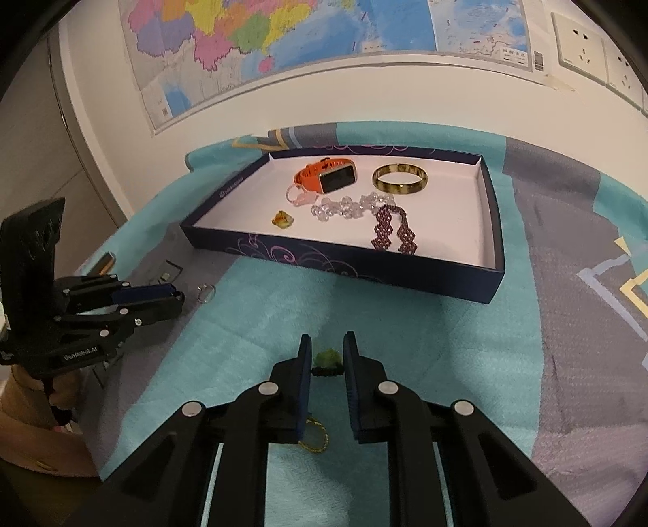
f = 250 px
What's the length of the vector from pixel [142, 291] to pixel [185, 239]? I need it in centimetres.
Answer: 12.1 cm
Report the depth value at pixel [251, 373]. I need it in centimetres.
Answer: 14.3 cm
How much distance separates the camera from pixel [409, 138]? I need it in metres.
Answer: 0.296 m
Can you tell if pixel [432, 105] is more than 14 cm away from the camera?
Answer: yes
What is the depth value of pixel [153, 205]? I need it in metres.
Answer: 0.416 m
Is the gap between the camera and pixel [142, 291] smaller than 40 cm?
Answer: yes
